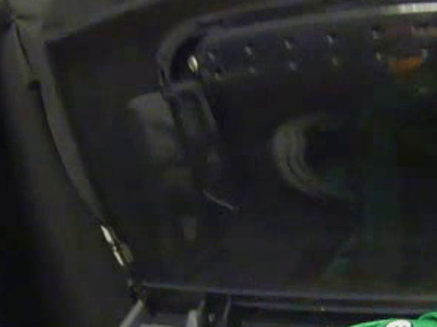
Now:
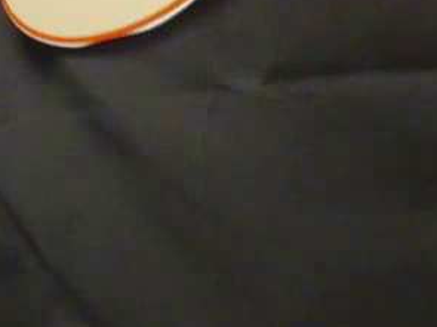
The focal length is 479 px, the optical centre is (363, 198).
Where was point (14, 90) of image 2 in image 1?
out of view
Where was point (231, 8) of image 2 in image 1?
out of view
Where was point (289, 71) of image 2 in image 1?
out of view
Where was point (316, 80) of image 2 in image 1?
out of view
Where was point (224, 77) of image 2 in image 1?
out of view
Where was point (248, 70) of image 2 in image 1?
out of view
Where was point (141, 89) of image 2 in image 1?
out of view
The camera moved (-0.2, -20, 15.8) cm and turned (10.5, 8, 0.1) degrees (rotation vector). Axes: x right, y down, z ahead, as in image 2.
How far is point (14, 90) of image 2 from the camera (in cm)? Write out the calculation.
Match in image 1: out of view, so can't triangulate
Estimated depth: about 36.1 cm
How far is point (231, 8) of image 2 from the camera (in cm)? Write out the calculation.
Match in image 1: out of view, so can't triangulate
Estimated depth: about 31.6 cm
